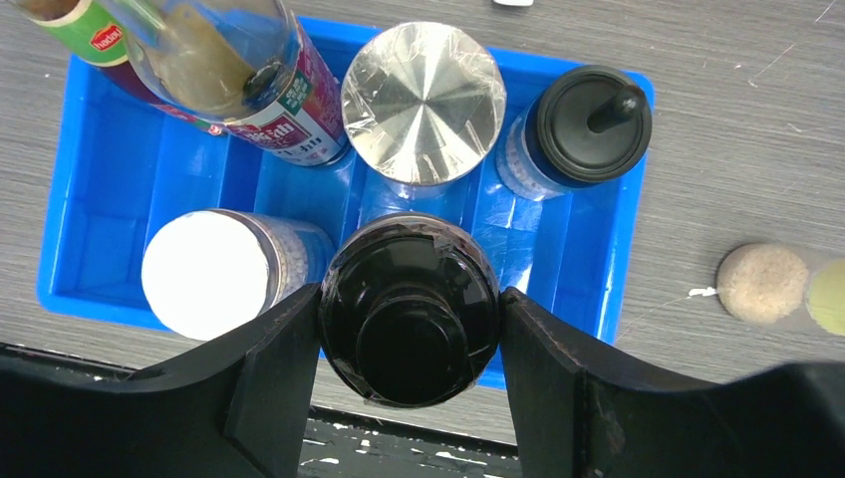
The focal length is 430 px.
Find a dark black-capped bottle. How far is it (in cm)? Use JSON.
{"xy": [409, 306], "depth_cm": 10.5}
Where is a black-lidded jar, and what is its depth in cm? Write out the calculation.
Position in the image: (561, 153)
Opposite edges: (537, 99), (612, 178)
Span in pixels = sqrt((612 - 537)**2 + (178 - 99)**2) = 109 px
Actual span ~ 5.7 cm
Depth = focal length * actual span / span in pixels = 430 * 5.7 / 109 = 22.5 cm
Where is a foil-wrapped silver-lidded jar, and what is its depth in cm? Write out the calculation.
Position in the image: (423, 87)
Opposite edges: (373, 168), (471, 38)
Span in pixels = sqrt((471 - 373)**2 + (168 - 38)**2) = 163 px
Actual span ~ 6.8 cm
Depth = focal length * actual span / span in pixels = 430 * 6.8 / 163 = 17.9 cm
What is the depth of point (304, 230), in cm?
26.6
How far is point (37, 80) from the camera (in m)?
0.338
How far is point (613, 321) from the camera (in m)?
0.256
